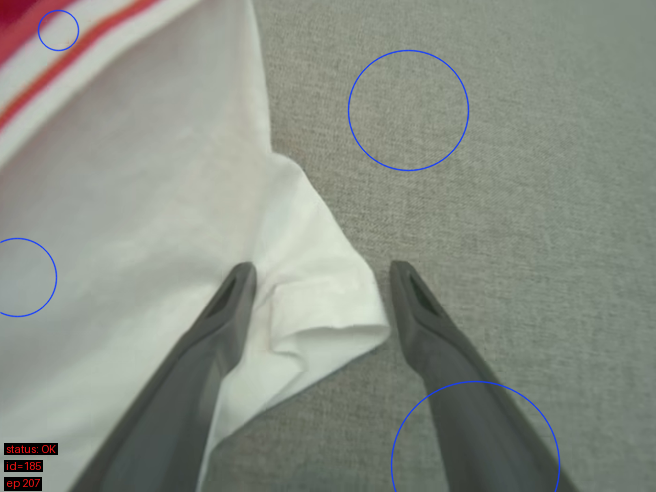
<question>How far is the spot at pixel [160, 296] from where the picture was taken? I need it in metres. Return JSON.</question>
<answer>{"result_m": 0.090}</answer>
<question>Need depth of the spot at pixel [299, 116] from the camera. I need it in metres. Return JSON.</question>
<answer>{"result_m": 0.124}</answer>
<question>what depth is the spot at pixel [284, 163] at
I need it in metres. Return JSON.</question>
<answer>{"result_m": 0.109}</answer>
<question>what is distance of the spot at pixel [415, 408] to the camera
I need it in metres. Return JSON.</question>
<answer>{"result_m": 0.090}</answer>
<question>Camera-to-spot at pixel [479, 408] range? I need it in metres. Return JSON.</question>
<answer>{"result_m": 0.063}</answer>
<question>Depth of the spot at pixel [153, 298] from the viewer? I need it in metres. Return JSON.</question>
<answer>{"result_m": 0.089}</answer>
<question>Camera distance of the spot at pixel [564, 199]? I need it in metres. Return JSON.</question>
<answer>{"result_m": 0.132}</answer>
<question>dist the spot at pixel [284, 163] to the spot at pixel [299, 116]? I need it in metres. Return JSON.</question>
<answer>{"result_m": 0.027}</answer>
